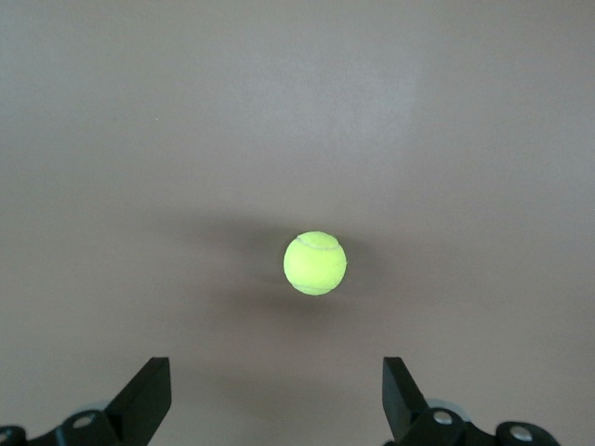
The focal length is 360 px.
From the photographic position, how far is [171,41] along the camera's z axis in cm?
37.1

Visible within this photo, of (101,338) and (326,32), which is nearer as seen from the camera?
(326,32)

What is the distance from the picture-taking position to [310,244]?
363 millimetres

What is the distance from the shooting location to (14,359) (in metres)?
0.44

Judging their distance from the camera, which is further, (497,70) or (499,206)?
(499,206)

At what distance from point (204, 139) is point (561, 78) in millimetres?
379

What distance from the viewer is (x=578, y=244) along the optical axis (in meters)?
0.40

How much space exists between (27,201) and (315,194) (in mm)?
327

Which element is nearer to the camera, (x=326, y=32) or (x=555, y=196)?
(x=326, y=32)

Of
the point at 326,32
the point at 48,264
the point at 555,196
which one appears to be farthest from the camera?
the point at 48,264

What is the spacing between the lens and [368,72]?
1.219 ft

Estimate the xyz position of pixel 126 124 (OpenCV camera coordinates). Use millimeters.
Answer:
(-188, -111, 387)

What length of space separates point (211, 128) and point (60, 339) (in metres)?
0.32

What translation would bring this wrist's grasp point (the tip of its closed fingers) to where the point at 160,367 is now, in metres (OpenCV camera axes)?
(-0.044, -0.007, -0.024)

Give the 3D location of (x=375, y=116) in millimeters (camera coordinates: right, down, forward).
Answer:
(79, -117, 380)

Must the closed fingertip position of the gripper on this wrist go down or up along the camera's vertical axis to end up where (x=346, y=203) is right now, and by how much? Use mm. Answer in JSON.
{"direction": "up", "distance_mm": 88}

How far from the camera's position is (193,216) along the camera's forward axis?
0.41 m

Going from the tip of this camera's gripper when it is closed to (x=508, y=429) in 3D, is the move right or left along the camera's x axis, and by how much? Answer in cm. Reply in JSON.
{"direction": "right", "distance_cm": 6.7}

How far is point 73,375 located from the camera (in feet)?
1.46

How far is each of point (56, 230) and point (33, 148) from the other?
0.310 ft

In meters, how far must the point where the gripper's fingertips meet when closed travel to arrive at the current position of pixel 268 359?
0.29

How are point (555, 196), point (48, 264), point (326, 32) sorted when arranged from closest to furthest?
point (326, 32) → point (555, 196) → point (48, 264)

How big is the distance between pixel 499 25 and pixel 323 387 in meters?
0.44

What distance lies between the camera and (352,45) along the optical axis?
1.204ft

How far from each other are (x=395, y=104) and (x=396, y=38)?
6.5cm

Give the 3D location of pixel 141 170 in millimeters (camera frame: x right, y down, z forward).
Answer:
(-175, -63, 396)

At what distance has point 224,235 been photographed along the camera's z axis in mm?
408
